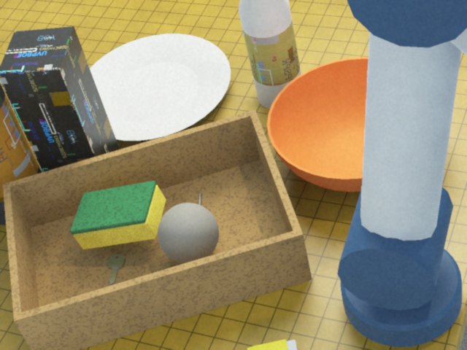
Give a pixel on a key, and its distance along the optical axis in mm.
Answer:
(115, 266), 1082 mm

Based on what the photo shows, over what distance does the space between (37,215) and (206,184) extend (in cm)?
20.2

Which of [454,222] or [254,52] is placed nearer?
[454,222]

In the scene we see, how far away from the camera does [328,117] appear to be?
117.5cm

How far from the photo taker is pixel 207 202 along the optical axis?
44.40 inches

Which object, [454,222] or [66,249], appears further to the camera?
[66,249]

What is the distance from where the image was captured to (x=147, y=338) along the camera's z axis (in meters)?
1.013

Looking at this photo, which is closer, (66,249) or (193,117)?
(66,249)

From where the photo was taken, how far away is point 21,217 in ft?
3.656

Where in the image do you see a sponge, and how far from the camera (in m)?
(118, 215), 1.051 m

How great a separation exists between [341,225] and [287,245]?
0.112 meters

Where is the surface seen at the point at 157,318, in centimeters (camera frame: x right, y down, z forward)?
(-7.9, 14.9, 101.3)

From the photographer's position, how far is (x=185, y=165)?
1139 millimetres

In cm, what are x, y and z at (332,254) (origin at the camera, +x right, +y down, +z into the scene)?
(10.6, 8.6, 104.5)

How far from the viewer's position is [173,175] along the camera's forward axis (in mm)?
1146

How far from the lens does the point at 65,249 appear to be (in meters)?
1.118

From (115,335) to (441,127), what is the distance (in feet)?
1.409

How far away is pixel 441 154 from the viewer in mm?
800

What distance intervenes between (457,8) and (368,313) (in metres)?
0.386
